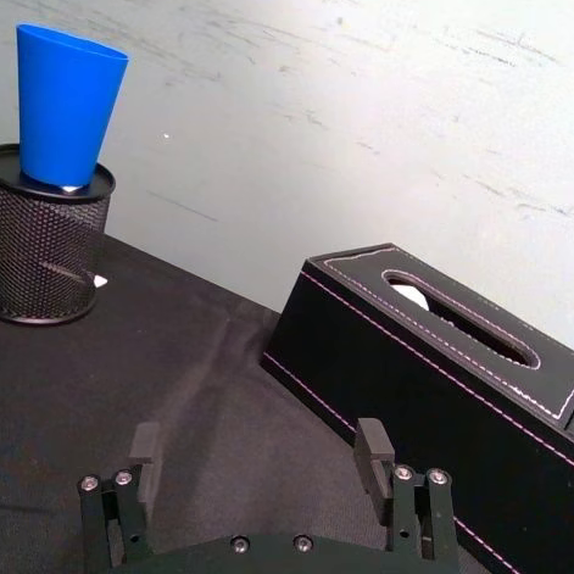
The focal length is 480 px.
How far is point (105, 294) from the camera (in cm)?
38.4
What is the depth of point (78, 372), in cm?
30.1
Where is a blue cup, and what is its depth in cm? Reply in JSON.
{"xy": [71, 74], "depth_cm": 25.9}
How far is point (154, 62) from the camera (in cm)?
66.5
